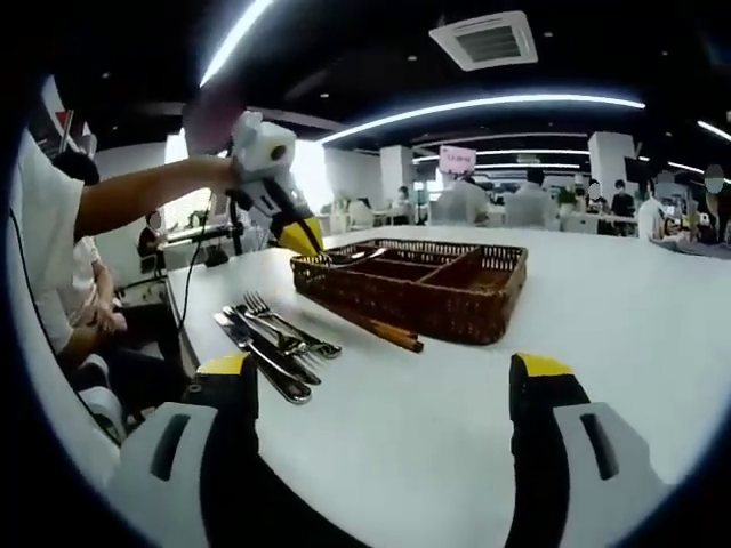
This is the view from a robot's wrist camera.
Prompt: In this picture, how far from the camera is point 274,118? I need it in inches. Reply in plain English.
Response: The camera sees point 274,118 at a depth of 125.8 inches.

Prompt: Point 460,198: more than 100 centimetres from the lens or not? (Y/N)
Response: Y.

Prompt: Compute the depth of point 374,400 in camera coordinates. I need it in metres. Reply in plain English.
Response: The estimated depth of point 374,400 from the camera is 0.156 metres.

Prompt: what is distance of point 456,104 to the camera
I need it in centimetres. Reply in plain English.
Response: The camera is separated from point 456,104 by 284.7 centimetres.

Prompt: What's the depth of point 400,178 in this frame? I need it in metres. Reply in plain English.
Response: The camera sees point 400,178 at a depth of 4.550 metres.

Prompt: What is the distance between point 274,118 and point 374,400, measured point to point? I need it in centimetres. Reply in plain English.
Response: As the crow flies, point 274,118 to point 374,400 is 415.8 centimetres.

